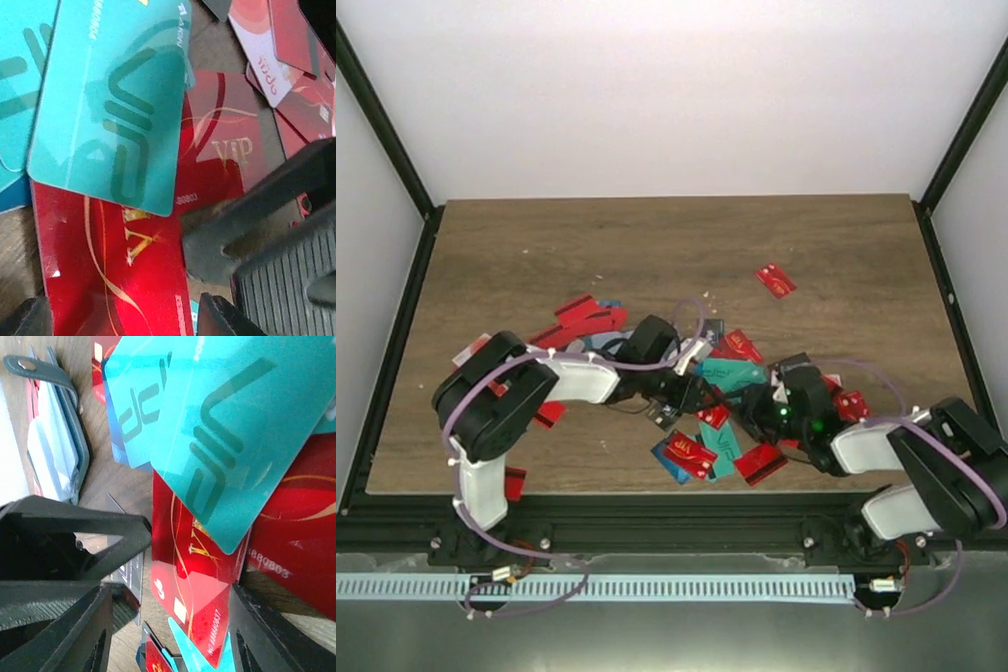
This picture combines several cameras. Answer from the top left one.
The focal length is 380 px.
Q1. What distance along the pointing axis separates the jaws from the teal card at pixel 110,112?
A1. 4.3cm

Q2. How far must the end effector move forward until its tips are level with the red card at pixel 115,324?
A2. 1.1cm

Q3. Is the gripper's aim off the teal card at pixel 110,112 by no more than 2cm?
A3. No

